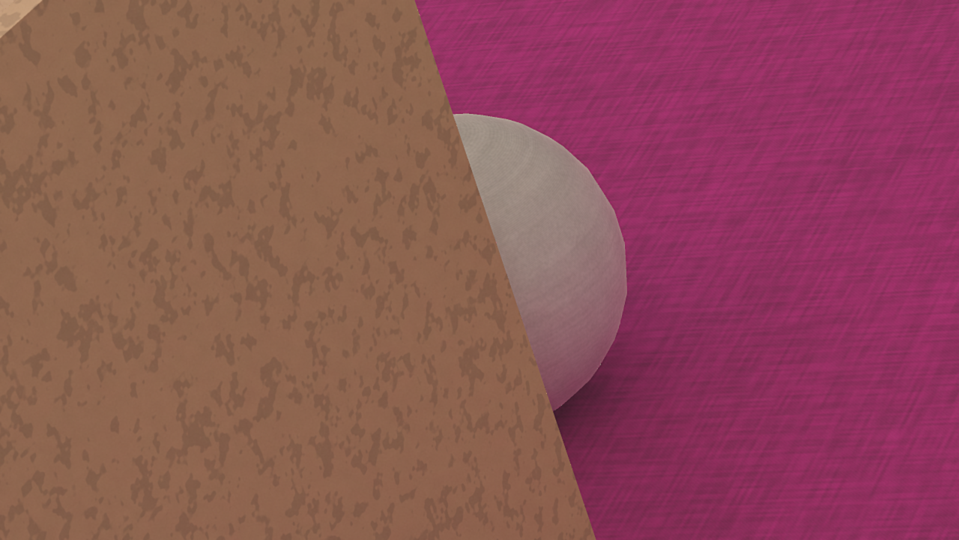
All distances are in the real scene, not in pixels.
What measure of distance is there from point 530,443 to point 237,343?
8.4 cm

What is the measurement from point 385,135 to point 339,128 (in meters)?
0.012

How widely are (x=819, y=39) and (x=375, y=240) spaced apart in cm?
37.9

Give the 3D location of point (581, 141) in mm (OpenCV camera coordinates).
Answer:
(25, -31, 978)

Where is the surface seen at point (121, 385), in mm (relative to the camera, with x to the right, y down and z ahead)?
(-51, 17, 573)

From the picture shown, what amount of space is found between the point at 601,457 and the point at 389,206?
225mm

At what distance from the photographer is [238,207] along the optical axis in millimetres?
596

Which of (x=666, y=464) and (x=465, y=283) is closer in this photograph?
(x=465, y=283)

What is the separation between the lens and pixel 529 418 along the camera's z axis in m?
0.664

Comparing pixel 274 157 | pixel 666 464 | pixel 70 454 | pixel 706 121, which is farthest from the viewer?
pixel 706 121

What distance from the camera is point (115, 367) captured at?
572mm

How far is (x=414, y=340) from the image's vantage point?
63.6cm

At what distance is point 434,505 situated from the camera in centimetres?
64.1

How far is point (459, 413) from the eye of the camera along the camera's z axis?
647mm

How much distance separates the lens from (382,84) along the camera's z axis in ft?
2.059

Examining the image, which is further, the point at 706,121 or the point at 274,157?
the point at 706,121

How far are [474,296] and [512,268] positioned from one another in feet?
0.574

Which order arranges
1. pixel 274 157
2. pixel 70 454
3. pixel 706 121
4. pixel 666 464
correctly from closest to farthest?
1. pixel 70 454
2. pixel 274 157
3. pixel 666 464
4. pixel 706 121

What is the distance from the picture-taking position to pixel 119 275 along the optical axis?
0.573 meters

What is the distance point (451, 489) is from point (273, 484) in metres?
0.049

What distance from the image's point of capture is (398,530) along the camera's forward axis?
632 mm

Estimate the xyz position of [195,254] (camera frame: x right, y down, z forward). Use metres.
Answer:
(-0.042, -0.002, 0.588)
